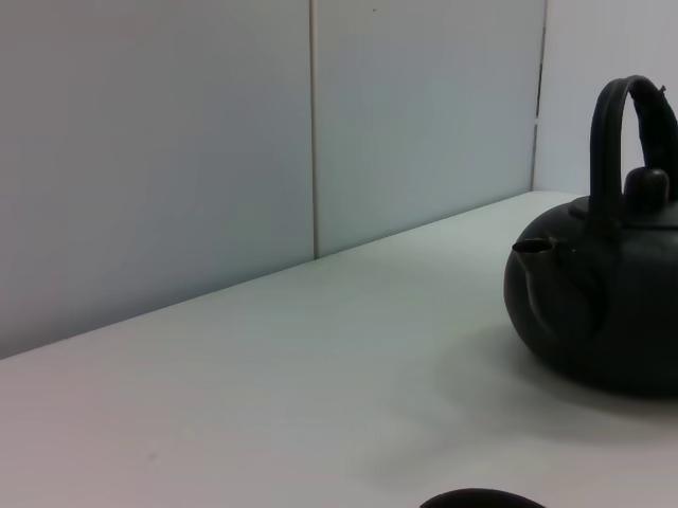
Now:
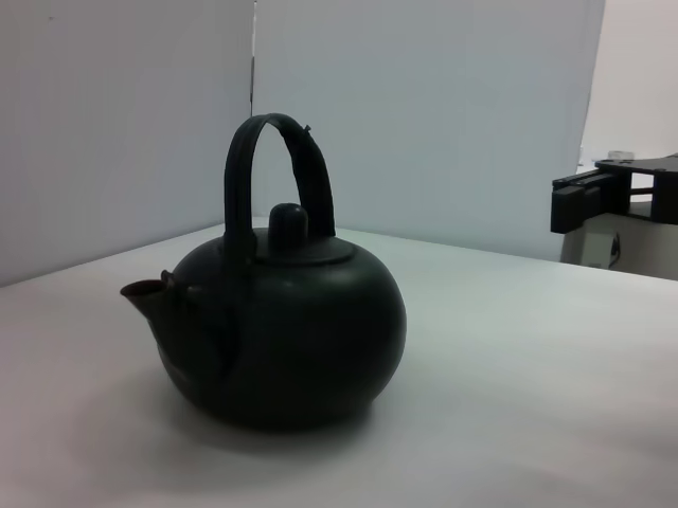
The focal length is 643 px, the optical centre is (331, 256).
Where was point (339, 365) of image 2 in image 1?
out of view
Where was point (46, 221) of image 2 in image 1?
[364, 196]
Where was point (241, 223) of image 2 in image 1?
[608, 186]
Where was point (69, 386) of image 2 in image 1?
[417, 338]
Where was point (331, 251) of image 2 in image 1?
out of view
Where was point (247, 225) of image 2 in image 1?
[614, 188]
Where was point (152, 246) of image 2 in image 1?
[446, 219]
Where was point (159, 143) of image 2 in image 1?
[455, 120]
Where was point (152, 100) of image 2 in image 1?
[451, 78]
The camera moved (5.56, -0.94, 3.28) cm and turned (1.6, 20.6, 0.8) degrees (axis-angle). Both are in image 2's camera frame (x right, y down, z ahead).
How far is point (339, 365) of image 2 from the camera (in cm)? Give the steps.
Match in image 1: out of view, so can't triangulate
Depth by eye ≈ 30.4 cm
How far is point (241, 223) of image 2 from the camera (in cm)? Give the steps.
Match in image 1: (608, 186)
Lens distortion: small
With the camera's turn undone = (608, 186) rotated by (-1.6, -20.6, -0.8) degrees = (360, 207)
Disparity in x = 360 - 241 = 119 px
Pixels from centre = 360 - 331 = 29 px
Depth = (focal length × move right - pixels from centre × move ahead) / disparity = (643 × 5.56 - 29 × 3.28) / 119 = (3575.08 - 95.12) / 119 = 3479.96 / 119 = 29.2 cm
